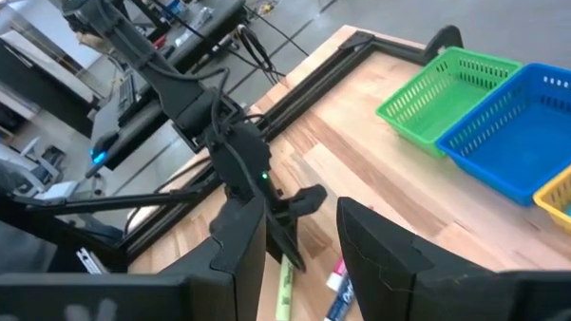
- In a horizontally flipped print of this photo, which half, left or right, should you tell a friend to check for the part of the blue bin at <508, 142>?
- Left.
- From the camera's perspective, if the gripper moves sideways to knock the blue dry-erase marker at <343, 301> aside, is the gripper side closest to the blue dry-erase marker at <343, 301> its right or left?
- Right.
